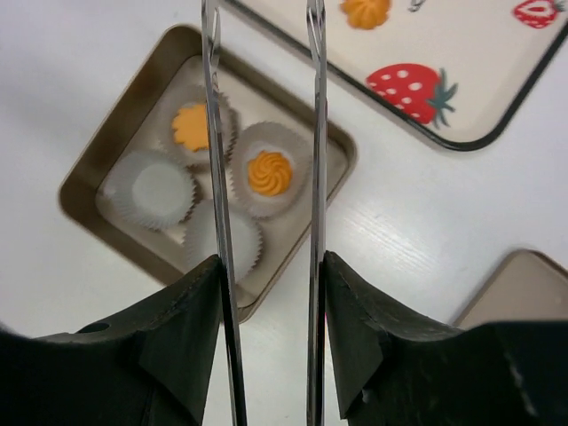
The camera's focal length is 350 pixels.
does the camera sit more than 80 cm from point column 474, row 116
Reply YES or NO.
=> NO
What's the camera's distance to point column 533, row 387 (cm)?
=> 3.0 cm
Which object lies further away from the lens, point column 373, row 405 or point column 176, row 231?
=> Point column 176, row 231
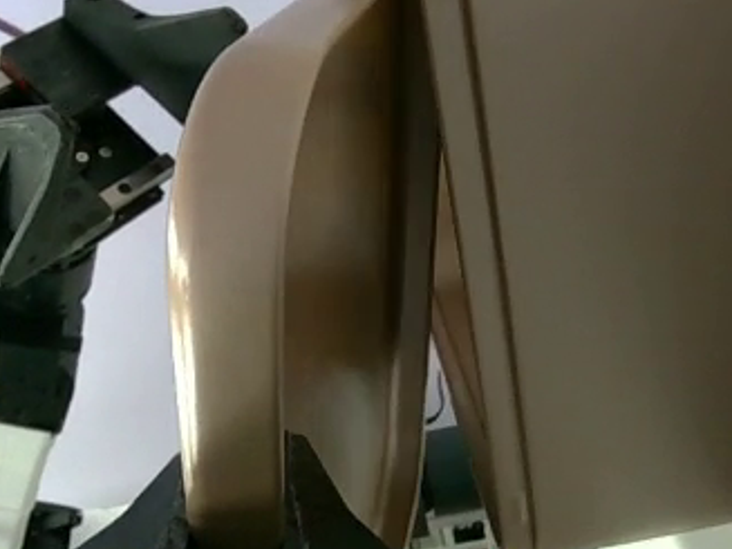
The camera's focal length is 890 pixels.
does the camera sit more than 8 cm from point column 704, row 287
Reply YES or NO.
=> YES
What's the camera's distance to point column 30, row 207 (cm)?
=> 33.7 cm
Which object lies further away from the lens, point column 715, row 543 or point column 245, row 391?
=> Point column 715, row 543
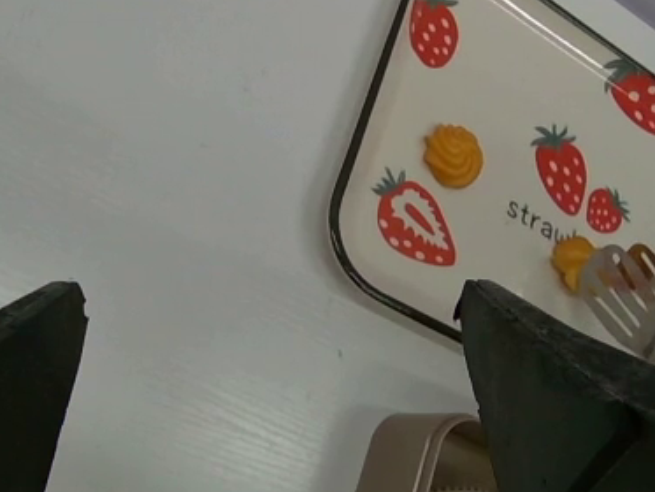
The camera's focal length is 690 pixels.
does the camera sit more than 70 cm from point column 341, row 260
Reply YES or NO.
=> NO
What's the camera's distance to point column 141, row 167 (cm)?
=> 34.4 cm
Which object lies further away from the lens, point column 538, row 410 or point column 306, row 340?
=> Point column 306, row 340
